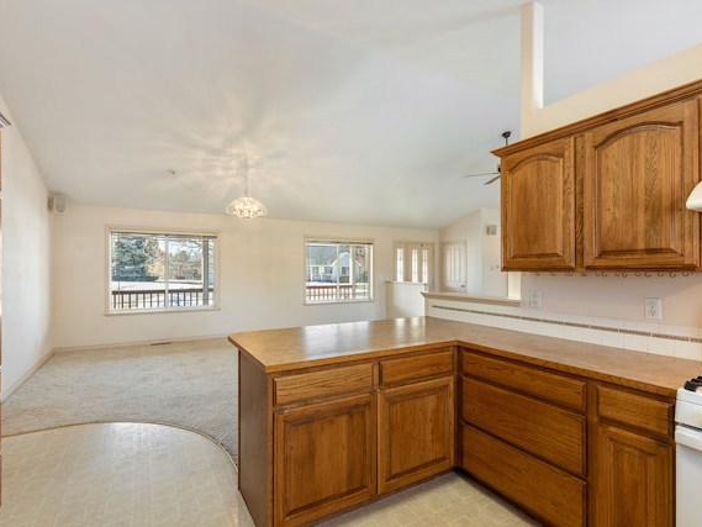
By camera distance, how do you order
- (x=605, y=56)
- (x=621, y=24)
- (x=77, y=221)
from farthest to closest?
(x=77, y=221), (x=605, y=56), (x=621, y=24)

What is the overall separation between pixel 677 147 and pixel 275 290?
243 inches

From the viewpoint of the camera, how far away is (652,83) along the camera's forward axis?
1.95m

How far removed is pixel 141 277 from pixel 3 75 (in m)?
3.52

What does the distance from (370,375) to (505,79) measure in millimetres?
3056

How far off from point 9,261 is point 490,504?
15.6ft

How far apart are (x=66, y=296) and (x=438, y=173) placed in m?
6.27

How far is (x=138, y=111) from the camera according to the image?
3.73m

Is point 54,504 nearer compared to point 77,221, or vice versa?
point 54,504

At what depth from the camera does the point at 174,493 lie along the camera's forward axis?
6.98 ft

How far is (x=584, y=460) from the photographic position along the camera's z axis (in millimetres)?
1634

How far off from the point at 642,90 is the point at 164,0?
10.2 ft

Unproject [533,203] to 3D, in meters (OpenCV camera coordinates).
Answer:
(1.09, -0.36, 2.19)

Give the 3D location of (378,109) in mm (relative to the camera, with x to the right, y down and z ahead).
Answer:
(313, -1817, 4246)

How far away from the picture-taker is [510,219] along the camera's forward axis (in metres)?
2.33

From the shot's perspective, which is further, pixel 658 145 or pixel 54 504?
pixel 54 504

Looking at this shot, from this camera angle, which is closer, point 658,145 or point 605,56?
point 658,145

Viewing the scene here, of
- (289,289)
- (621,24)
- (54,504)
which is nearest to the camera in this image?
(54,504)

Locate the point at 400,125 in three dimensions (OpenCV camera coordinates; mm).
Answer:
(628, -1780, 4650)

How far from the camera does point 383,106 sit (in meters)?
4.22

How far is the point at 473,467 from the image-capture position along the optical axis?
2158 millimetres

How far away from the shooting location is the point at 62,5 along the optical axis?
2.55 metres

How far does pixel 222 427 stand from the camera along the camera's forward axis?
3.00 meters
